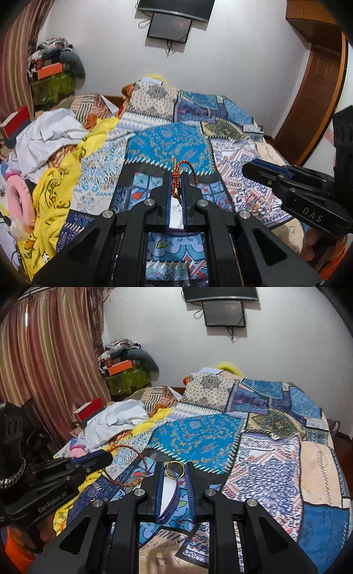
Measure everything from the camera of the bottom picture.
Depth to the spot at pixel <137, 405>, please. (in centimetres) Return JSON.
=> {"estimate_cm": 99.7}
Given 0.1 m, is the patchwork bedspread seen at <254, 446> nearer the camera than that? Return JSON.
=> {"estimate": false}
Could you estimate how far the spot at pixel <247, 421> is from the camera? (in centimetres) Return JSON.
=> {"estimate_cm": 40.1}
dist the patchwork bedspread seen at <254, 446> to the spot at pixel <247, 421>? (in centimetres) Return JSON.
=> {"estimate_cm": 14.8}
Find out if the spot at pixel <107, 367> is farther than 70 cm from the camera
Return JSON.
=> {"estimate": true}
